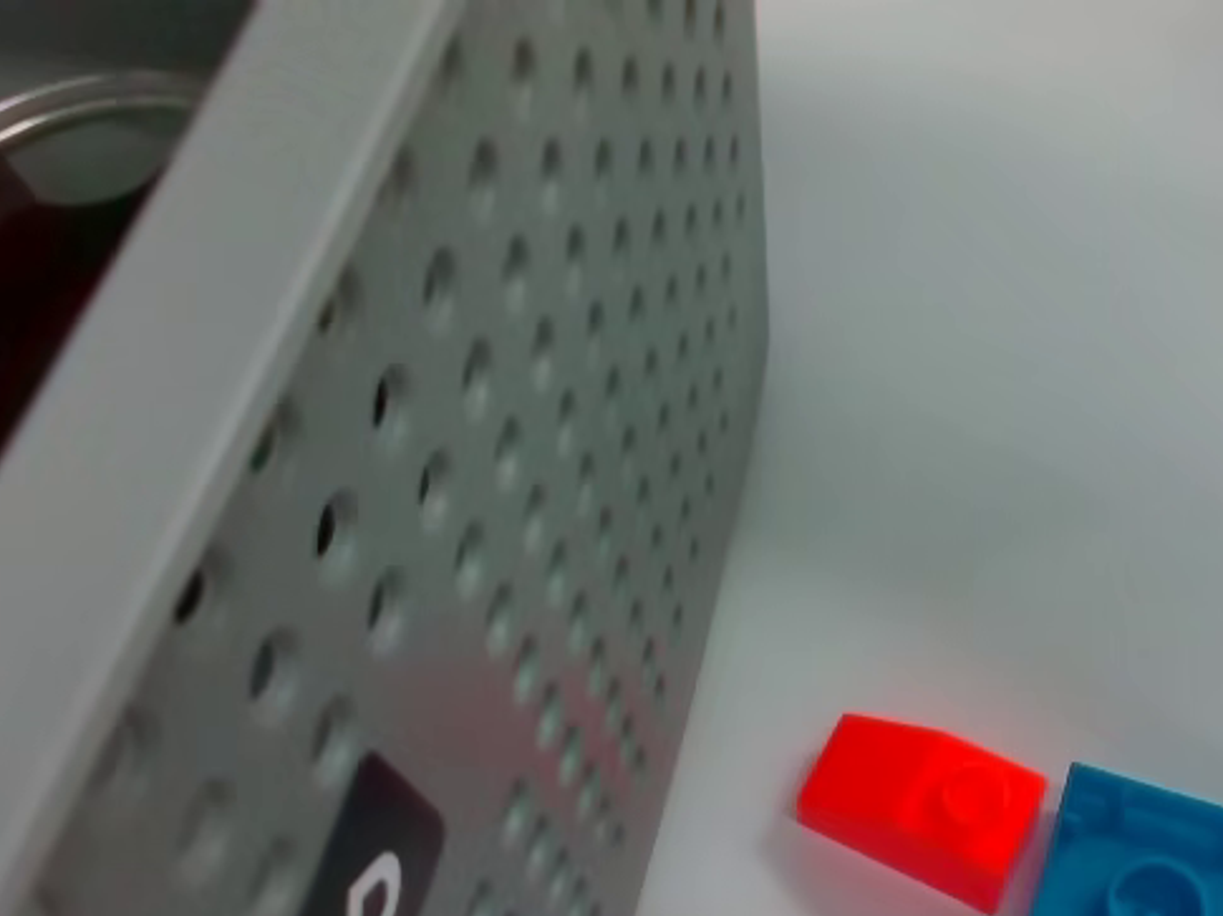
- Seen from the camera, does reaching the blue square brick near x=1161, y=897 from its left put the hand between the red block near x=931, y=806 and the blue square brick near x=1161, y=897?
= yes
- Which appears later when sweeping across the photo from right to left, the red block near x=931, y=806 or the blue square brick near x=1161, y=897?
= the red block
